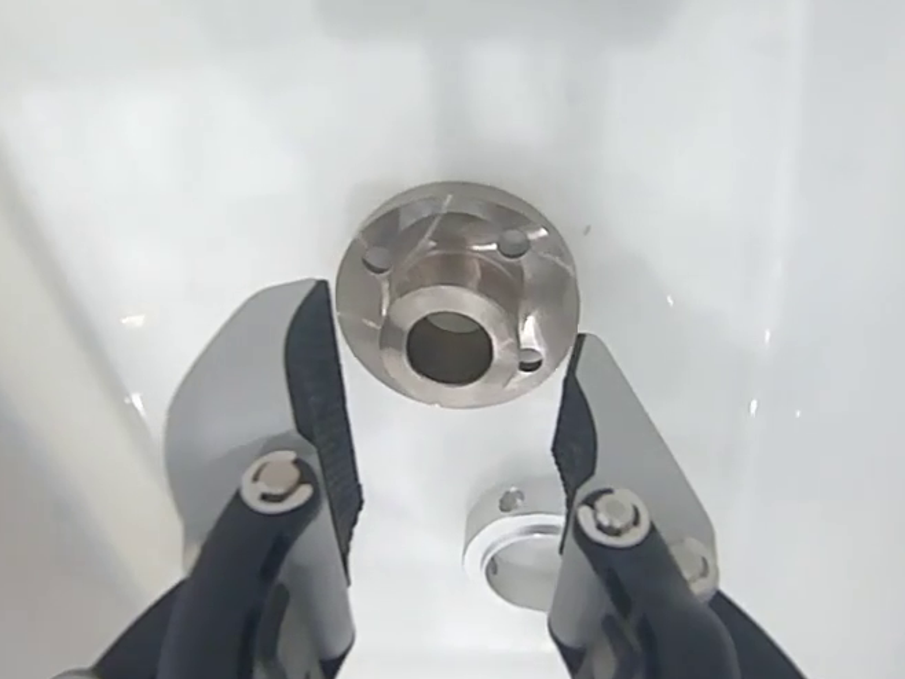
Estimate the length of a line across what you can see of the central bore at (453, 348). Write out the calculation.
Actual size ≈ 1.8 cm
Edge pixels: (406, 348), (493, 348)
Apparent size = 493 - 406 = 87 px
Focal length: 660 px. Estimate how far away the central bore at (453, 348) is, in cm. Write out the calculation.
Distance = focal length * actual size / apparent size = 660 * 1.8 / 87 = 13.7 cm
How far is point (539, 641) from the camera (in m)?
0.24
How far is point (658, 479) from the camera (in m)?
0.10
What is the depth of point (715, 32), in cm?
12.1
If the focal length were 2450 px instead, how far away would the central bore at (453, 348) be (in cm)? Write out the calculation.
Distance = focal length * actual size / apparent size = 2450 * 1.8 / 87 = 50.7 cm
